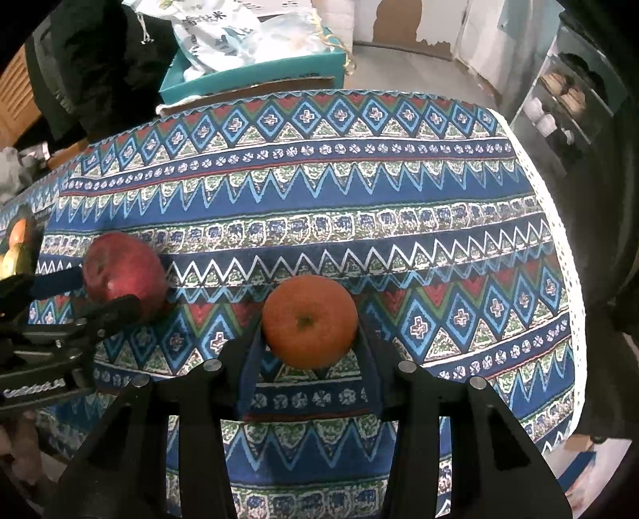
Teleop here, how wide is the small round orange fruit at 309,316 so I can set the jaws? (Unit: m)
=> 0.038 metres
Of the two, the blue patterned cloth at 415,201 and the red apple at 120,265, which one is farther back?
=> the blue patterned cloth
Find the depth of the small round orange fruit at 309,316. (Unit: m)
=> 0.091 metres
